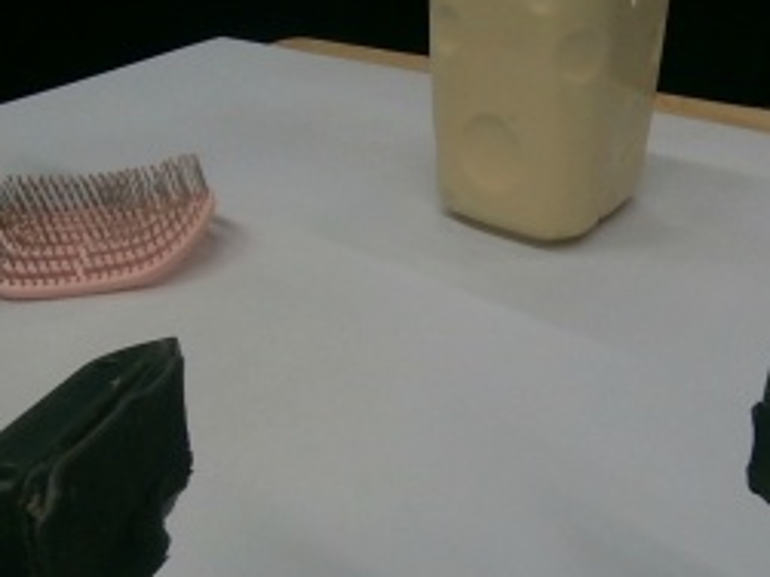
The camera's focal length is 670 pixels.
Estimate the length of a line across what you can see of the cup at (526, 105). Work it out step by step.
Real size ≈ 9.6 cm
Endpoints: (434, 105), (651, 105)
Size in pixels = 651 − 434 = 217 px
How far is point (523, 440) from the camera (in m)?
0.21
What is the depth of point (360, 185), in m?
0.37
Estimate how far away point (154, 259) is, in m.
0.29
